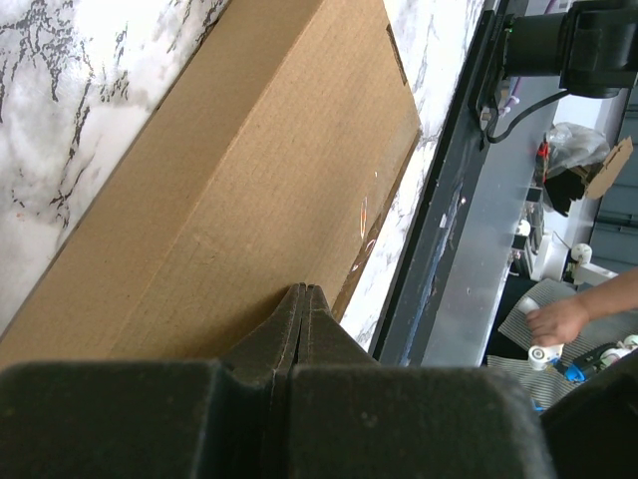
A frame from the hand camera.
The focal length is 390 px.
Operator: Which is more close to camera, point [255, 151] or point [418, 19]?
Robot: point [255, 151]
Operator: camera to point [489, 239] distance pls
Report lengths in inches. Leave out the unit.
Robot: 25.2
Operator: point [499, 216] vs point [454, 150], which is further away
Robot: point [499, 216]
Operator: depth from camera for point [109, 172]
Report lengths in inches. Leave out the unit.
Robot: 5.2
